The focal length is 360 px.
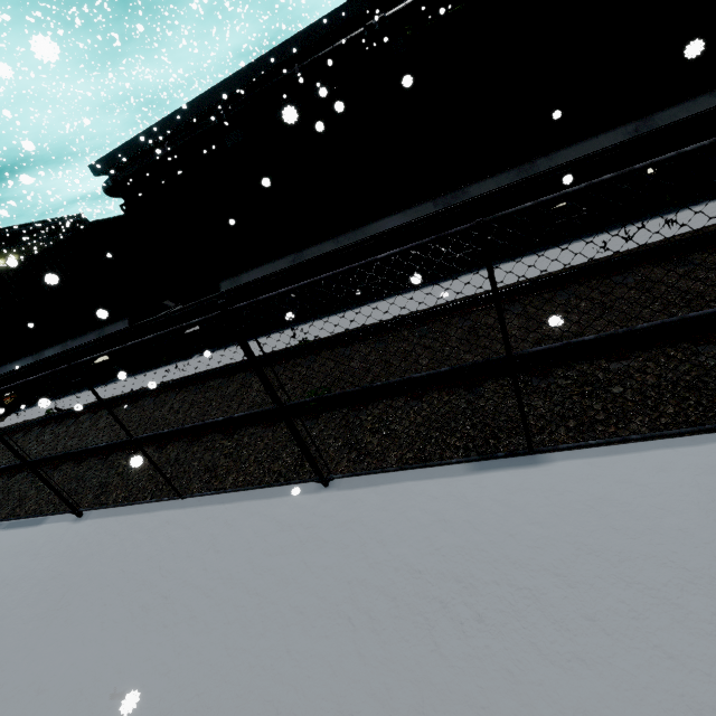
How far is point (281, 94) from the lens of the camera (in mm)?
20844

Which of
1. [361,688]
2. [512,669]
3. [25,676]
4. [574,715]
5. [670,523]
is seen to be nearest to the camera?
[574,715]

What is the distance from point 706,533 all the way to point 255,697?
332cm

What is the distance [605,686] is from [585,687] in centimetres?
10

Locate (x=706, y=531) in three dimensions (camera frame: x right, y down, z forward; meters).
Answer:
(2.17, 1.08, 2.23)

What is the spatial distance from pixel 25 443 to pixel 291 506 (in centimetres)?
960

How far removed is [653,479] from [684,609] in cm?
88

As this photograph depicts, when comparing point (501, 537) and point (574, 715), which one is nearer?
point (574, 715)

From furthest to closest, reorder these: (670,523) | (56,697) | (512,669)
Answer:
(56,697)
(670,523)
(512,669)

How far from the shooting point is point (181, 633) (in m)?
3.40

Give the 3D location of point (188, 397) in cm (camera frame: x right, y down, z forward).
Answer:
(-360, 84, 761)

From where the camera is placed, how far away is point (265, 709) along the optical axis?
261 cm

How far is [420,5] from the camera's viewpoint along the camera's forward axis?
58.0 ft

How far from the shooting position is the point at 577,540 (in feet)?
8.09

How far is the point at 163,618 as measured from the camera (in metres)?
3.62

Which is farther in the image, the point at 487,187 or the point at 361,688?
the point at 487,187

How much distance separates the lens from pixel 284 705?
2.60 meters

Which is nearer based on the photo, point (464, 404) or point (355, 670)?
point (355, 670)

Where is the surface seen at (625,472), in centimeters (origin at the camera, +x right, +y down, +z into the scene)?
(207, 88, 276)

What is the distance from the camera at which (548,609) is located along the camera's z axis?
2264mm

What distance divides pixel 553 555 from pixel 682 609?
67 centimetres

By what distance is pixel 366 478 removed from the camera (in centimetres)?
377

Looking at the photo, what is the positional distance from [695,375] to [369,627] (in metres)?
3.52
